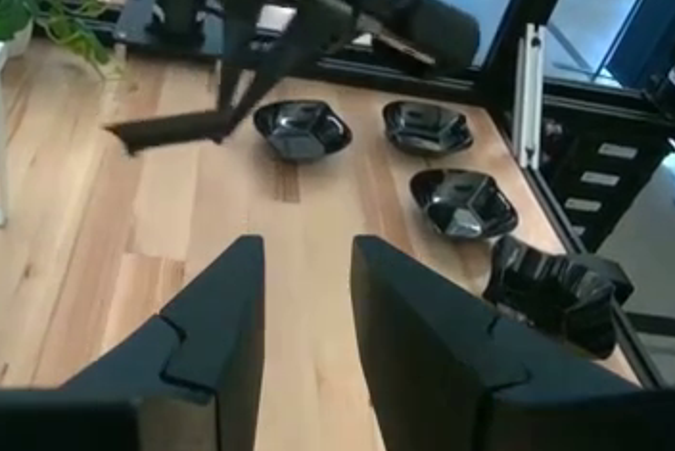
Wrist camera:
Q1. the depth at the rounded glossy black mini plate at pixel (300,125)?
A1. around 0.550 m

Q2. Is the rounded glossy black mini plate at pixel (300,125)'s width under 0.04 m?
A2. no

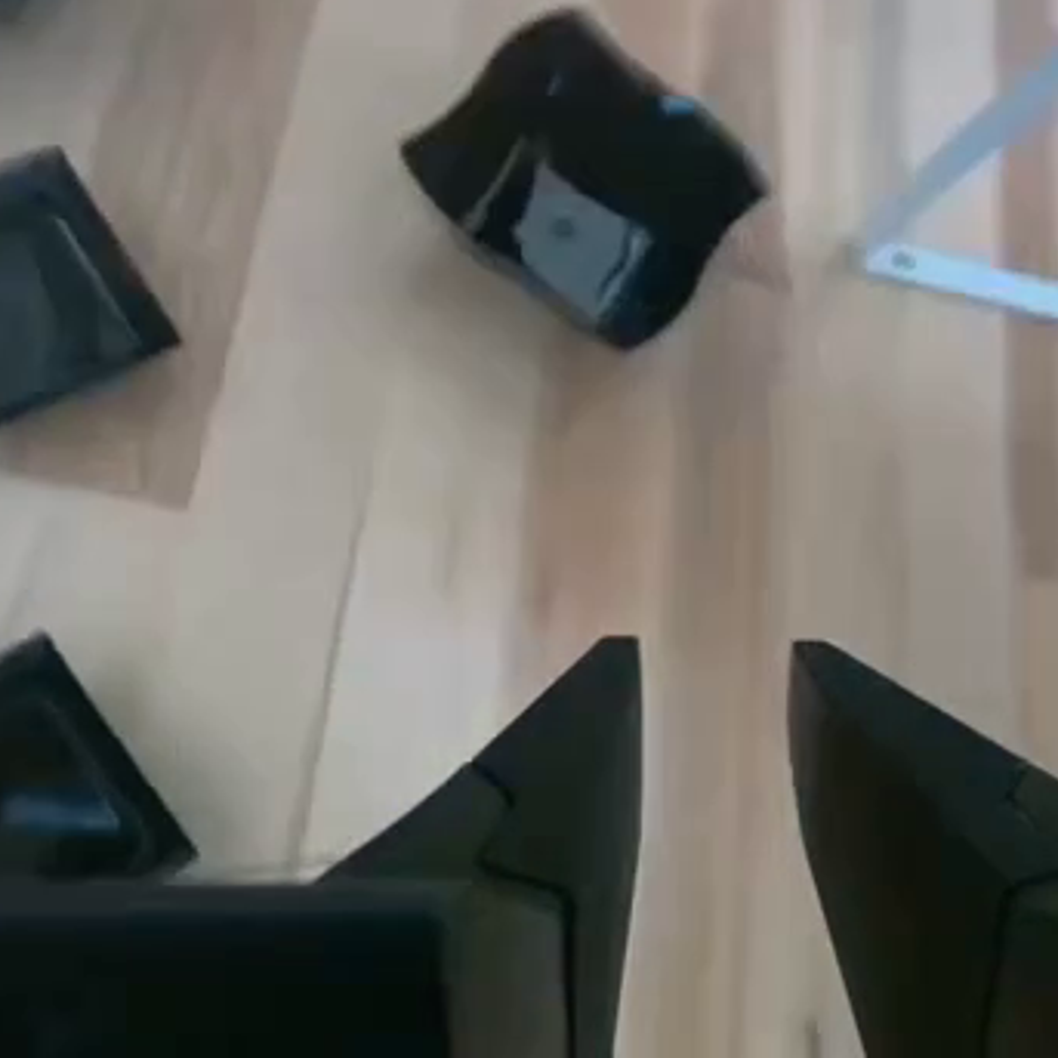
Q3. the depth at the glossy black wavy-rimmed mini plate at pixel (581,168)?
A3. around 0.300 m

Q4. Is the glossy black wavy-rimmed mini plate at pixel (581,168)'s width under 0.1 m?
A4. yes

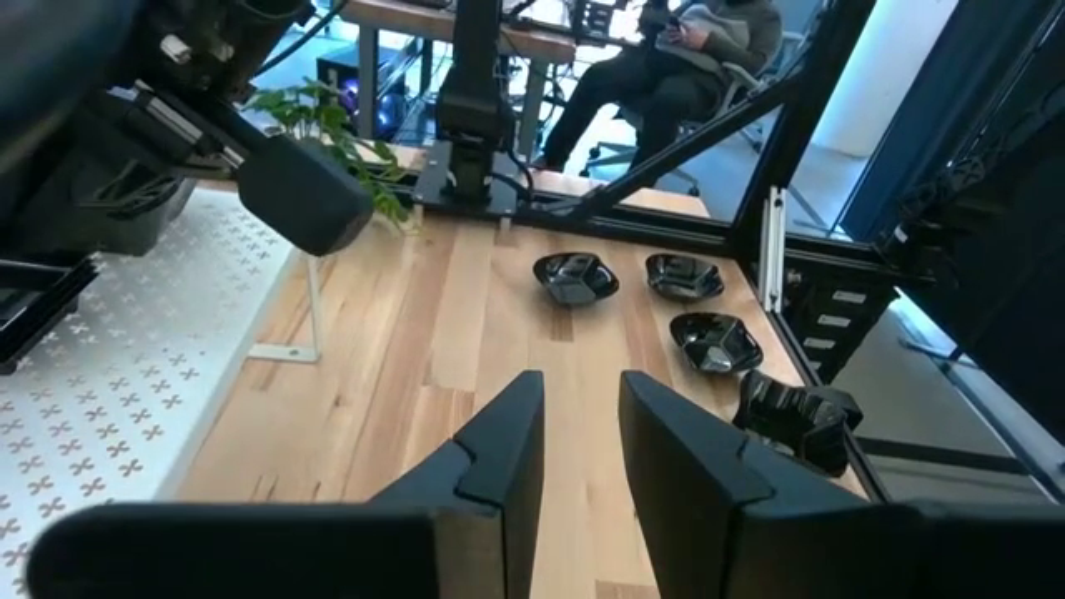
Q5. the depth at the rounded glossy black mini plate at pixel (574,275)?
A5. around 0.550 m

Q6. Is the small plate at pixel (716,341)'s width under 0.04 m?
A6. no

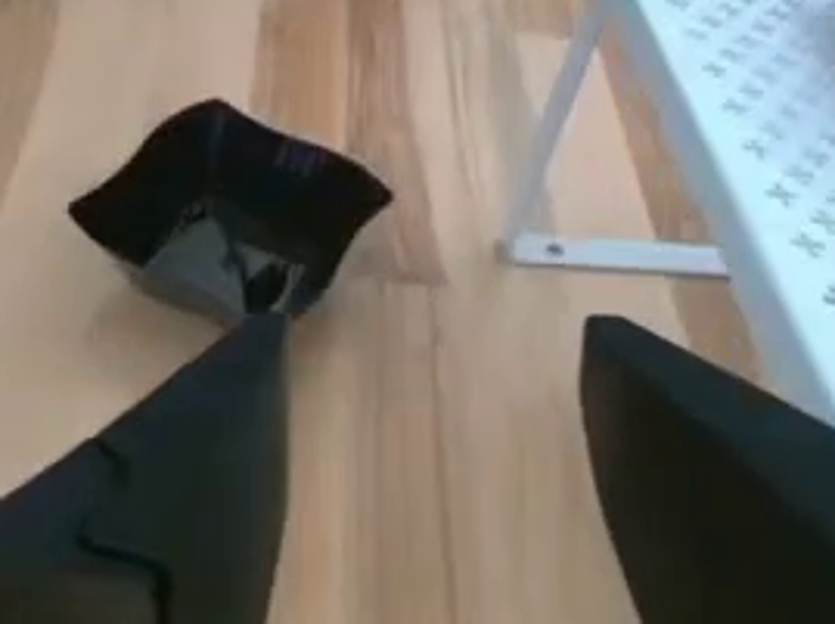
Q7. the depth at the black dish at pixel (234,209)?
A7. around 0.370 m

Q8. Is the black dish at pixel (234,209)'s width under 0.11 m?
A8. yes

